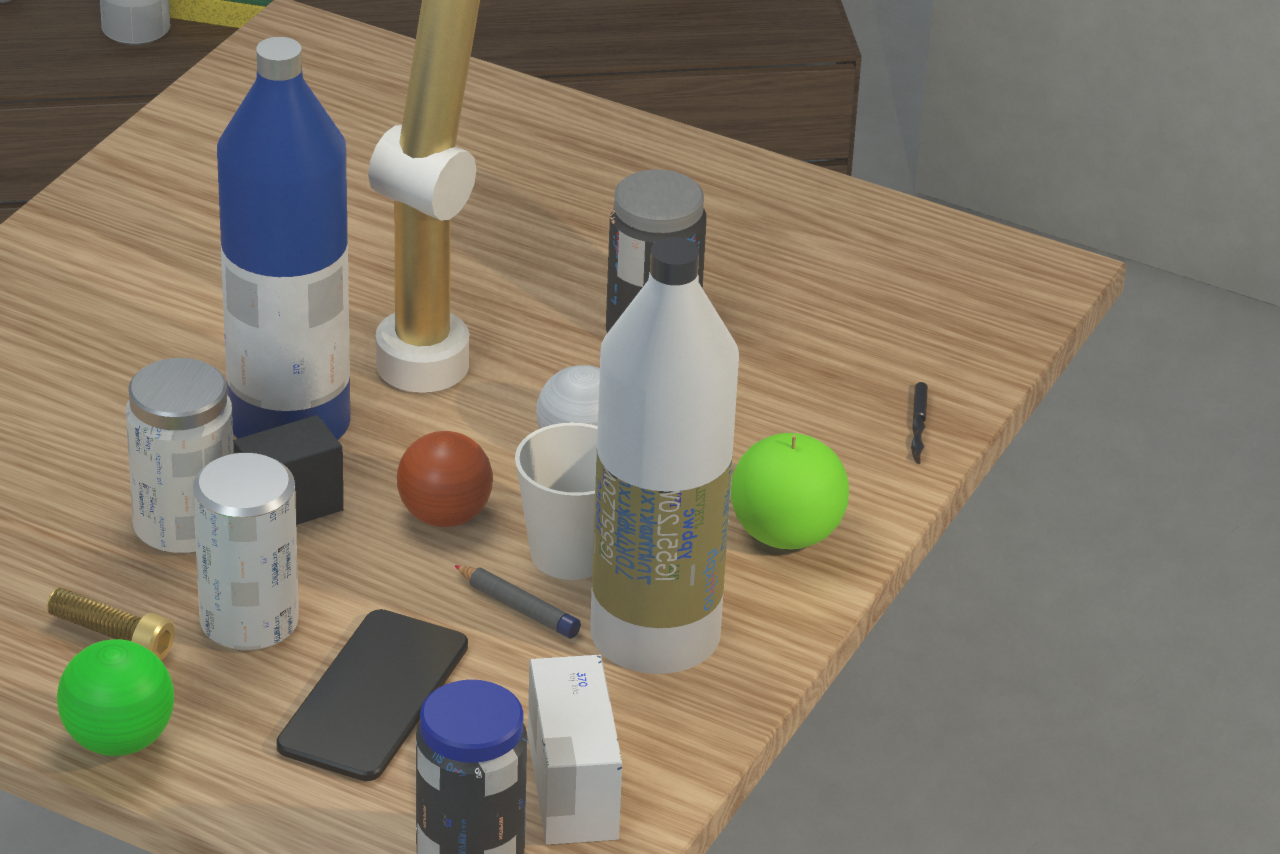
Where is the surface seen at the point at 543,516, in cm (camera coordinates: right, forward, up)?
(-6.5, 242.8, -6.0)

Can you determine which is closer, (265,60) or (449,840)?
(449,840)

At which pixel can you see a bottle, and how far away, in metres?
[663, 471], 2.287 metres

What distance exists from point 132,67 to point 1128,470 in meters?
1.212

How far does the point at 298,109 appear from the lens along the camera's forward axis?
7.931 feet

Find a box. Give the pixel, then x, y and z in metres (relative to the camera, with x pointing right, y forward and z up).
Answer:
(574, 749), at (-0.041, 2.232, -0.200)

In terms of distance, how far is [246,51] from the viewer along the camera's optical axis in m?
2.991

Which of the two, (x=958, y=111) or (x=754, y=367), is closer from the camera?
(x=754, y=367)

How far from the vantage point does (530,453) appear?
8.062 feet

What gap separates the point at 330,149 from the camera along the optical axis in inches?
95.95

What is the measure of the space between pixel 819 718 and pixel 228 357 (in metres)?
1.253

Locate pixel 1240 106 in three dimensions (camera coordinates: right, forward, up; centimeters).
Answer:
(68.8, 412.5, 36.7)

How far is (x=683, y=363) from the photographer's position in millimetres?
2247

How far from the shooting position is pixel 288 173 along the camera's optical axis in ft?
7.942

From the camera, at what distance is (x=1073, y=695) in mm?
3692

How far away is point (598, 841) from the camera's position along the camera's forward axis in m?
2.263

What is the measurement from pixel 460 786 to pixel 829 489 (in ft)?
1.356

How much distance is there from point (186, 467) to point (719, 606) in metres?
0.370
